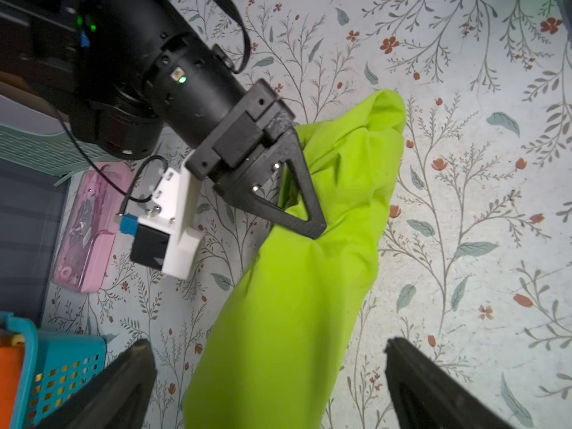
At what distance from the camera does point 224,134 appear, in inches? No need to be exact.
5 in

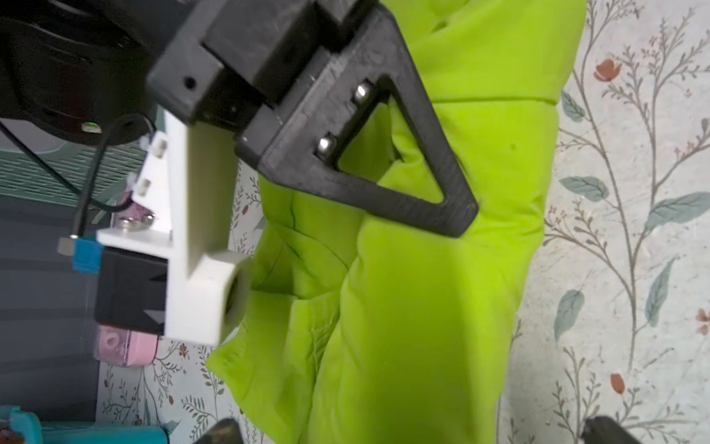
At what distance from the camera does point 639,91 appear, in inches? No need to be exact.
6 in

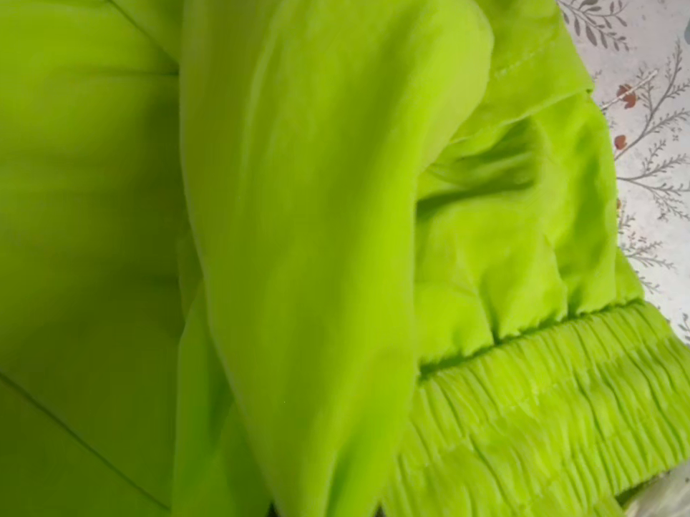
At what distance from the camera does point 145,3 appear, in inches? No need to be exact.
7 in

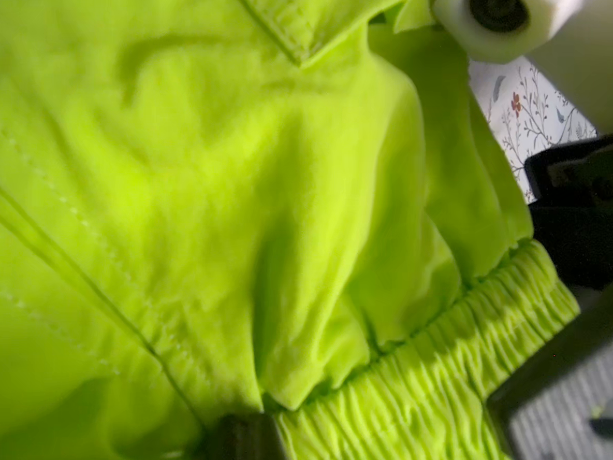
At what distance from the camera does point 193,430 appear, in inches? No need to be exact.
4 in

